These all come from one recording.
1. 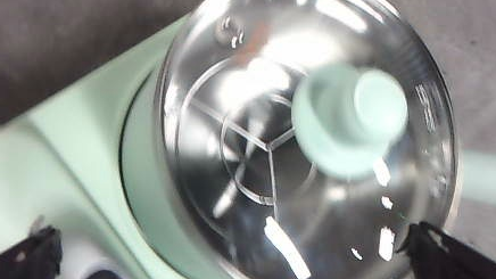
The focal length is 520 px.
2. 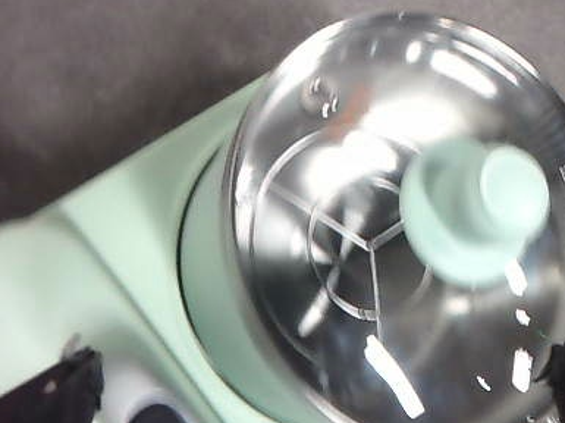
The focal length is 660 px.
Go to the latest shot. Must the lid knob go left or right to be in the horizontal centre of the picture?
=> Left
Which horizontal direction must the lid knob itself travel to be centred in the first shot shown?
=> Left
